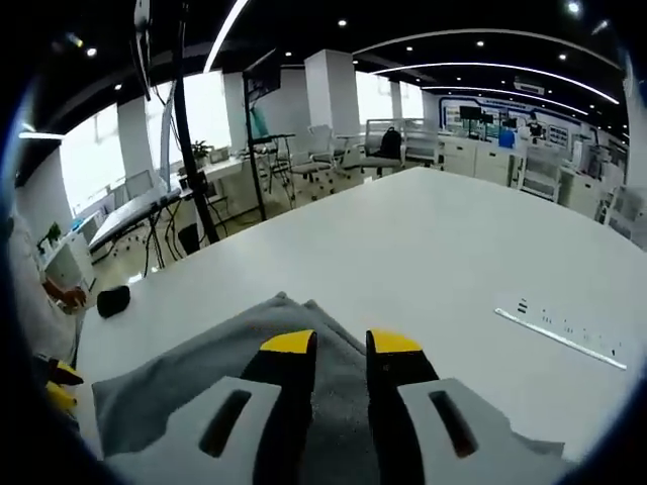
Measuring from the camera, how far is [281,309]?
230mm

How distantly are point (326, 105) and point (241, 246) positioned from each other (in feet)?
13.18

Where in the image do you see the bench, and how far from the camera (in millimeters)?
(424, 243), 328 millimeters

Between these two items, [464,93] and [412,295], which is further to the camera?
[464,93]

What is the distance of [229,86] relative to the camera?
10.788 feet

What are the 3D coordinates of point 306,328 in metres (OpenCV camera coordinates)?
(-0.028, 0.094, 0.203)

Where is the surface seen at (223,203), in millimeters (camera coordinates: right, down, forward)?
(-1503, -448, 2637)

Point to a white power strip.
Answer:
[561,333]

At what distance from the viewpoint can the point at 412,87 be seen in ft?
17.07

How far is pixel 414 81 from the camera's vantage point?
5014 millimetres

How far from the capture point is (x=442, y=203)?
0.46 meters

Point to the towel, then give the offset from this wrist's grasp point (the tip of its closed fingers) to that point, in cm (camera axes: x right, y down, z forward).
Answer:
[192,378], offset (-15.3, 8.7, 1.5)

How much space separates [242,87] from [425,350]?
5072 mm

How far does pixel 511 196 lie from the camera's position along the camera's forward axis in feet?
1.58

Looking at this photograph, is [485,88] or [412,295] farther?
[485,88]

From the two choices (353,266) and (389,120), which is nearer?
(353,266)

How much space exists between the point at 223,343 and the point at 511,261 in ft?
1.34

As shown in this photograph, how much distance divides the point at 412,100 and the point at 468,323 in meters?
7.09

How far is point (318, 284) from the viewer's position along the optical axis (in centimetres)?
27.1

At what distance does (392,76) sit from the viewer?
4741 mm
